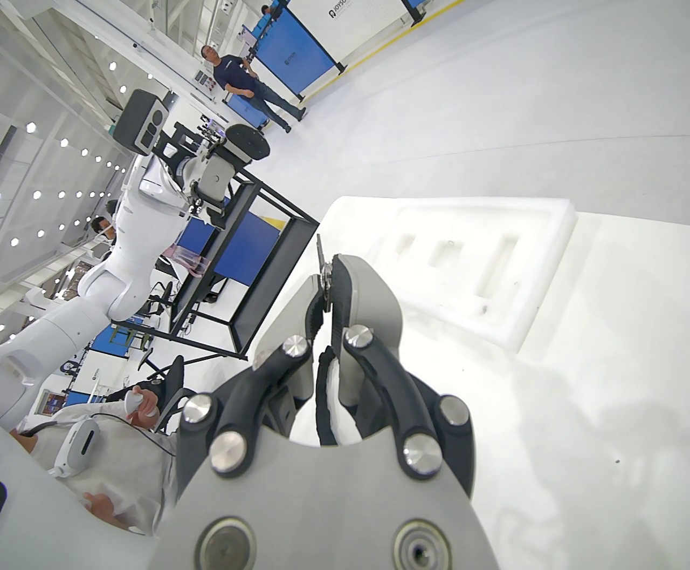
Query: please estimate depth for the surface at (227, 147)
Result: Maybe 335 mm.
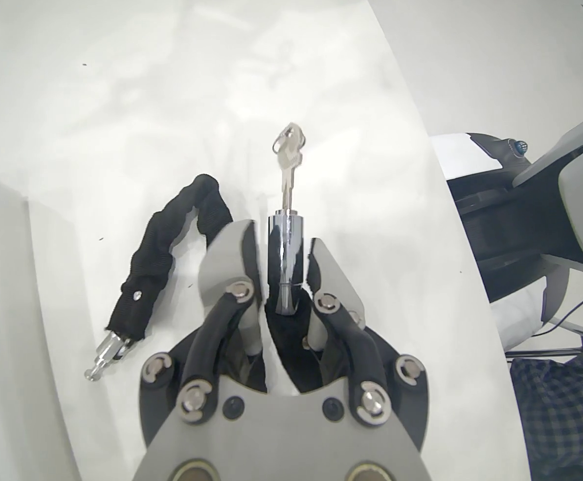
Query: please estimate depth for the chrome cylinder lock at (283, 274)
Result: Maybe 106 mm.
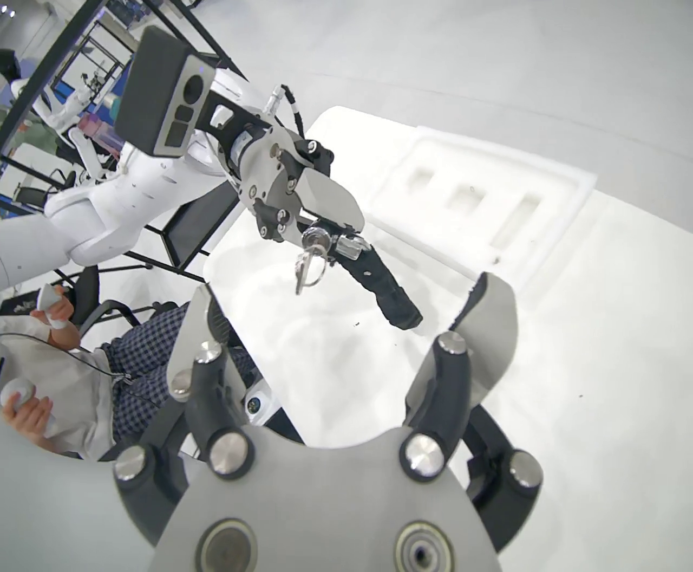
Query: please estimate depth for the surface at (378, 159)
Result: Maybe 559 mm.
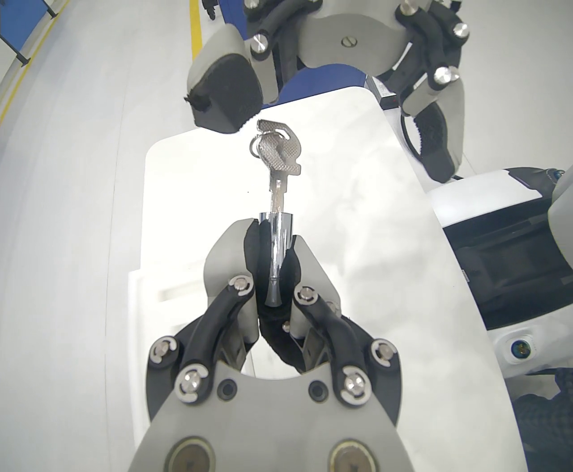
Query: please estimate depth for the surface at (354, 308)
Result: Maybe 359 mm.
